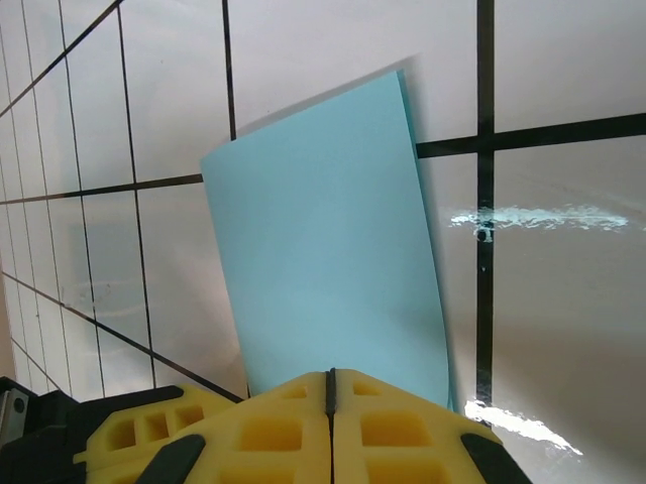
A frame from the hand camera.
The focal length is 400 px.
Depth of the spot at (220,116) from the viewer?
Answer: 16.4 centimeters
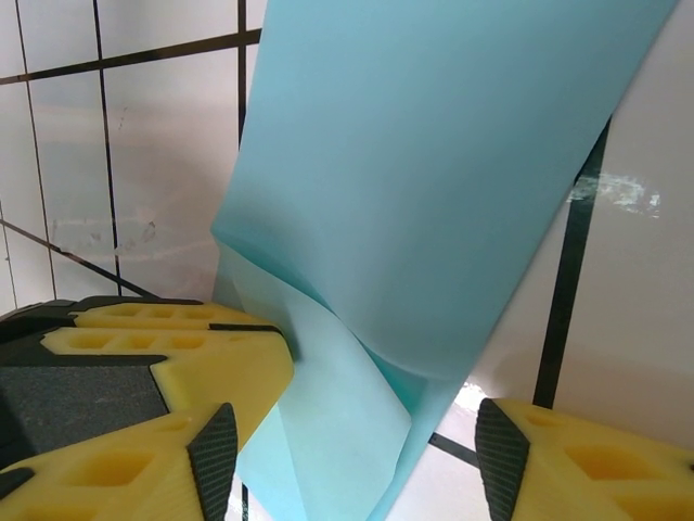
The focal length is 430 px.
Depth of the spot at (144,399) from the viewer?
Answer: 9.9 centimeters
